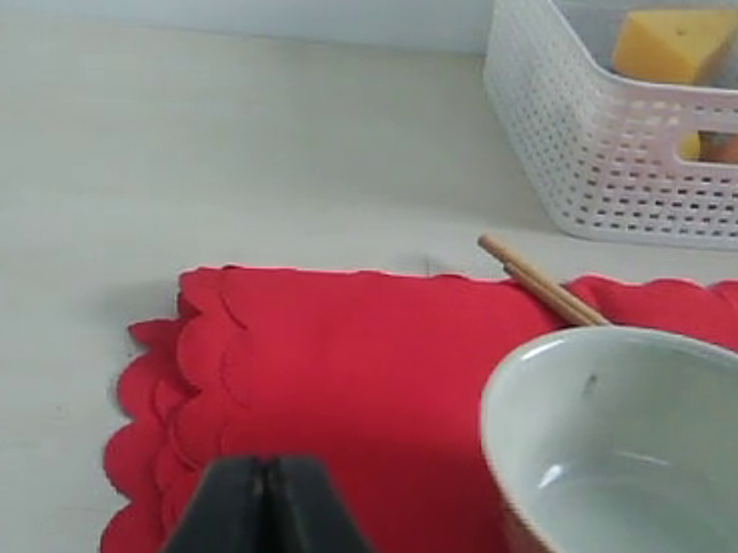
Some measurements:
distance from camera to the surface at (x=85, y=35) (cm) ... 62.1
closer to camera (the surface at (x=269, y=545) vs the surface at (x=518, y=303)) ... surface at (x=269, y=545)
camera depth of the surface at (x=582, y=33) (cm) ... 66.0
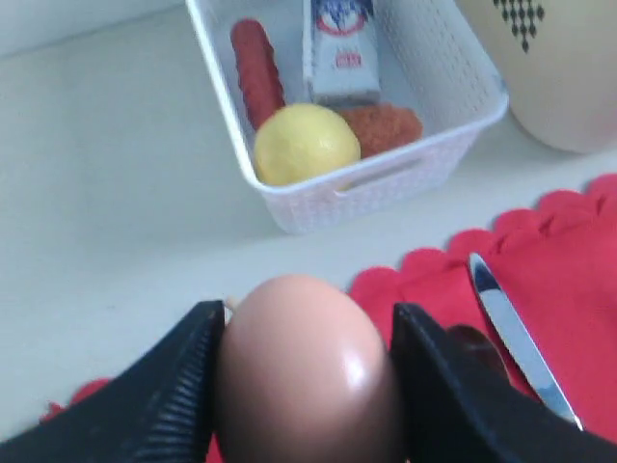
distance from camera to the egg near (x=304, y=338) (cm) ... 9.3
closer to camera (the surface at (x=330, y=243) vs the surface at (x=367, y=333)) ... surface at (x=367, y=333)
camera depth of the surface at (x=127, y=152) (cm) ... 35.3
